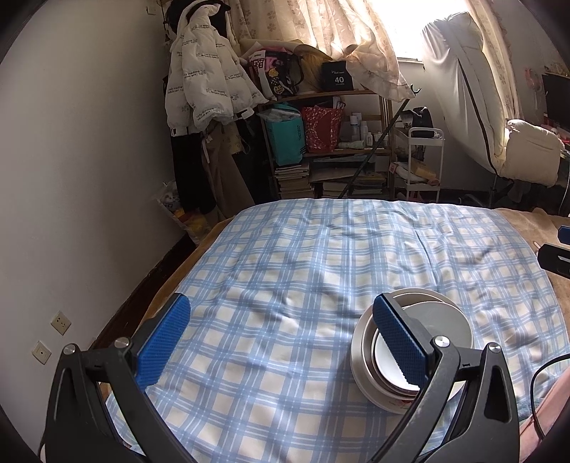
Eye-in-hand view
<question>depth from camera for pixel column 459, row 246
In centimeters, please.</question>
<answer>36.2</answer>
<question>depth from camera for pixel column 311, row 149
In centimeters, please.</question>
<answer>110.9</answer>
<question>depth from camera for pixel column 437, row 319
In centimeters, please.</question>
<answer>18.7</answer>
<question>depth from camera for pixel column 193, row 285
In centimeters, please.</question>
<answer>44.8</answer>
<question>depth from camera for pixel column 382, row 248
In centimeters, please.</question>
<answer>41.1</answer>
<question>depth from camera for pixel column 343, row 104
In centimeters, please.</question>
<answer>101.0</answer>
